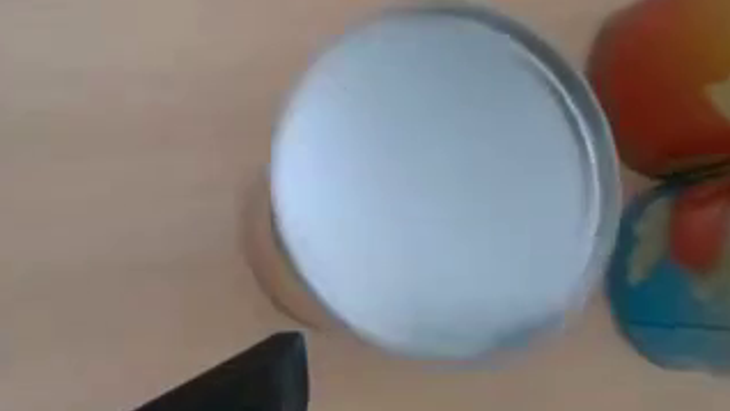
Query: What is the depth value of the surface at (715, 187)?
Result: 20.8cm
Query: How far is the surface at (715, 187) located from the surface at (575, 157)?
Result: 7.4cm
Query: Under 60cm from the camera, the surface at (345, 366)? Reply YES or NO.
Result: YES
